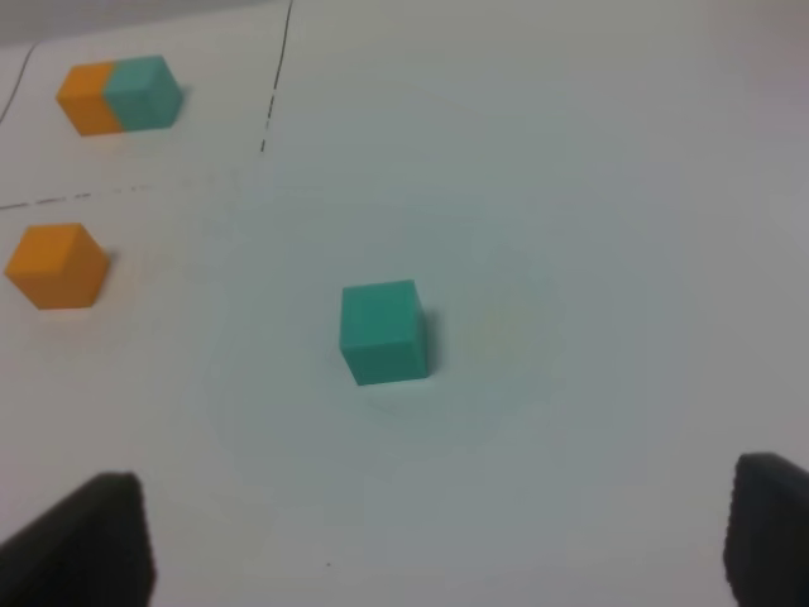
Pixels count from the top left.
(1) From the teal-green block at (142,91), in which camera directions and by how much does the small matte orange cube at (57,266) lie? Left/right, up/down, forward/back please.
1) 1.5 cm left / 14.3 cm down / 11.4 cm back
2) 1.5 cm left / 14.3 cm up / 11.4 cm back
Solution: 1)
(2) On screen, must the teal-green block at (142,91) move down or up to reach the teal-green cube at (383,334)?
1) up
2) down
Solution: 2)
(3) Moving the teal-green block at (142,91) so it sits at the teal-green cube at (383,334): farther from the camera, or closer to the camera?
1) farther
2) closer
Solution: 2)
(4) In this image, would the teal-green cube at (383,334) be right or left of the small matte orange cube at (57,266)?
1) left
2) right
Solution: 2)
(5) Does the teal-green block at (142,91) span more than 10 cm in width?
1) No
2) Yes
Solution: 1)
